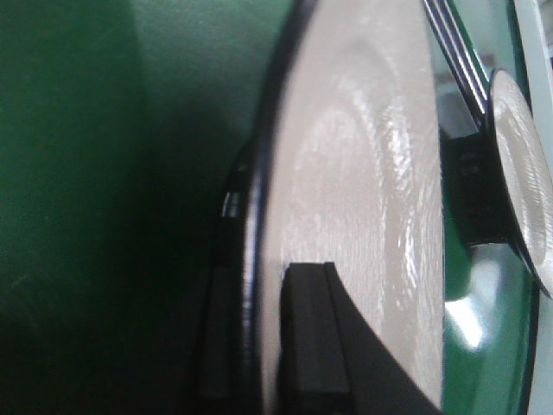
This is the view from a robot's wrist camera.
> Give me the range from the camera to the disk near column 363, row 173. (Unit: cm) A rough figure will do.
20 centimetres
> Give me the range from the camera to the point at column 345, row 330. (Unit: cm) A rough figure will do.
8 centimetres
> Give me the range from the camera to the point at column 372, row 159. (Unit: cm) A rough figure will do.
21 centimetres
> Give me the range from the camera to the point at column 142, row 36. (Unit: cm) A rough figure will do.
16 centimetres
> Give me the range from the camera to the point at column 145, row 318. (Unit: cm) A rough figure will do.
15 centimetres
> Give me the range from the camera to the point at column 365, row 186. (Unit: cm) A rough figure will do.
20 centimetres
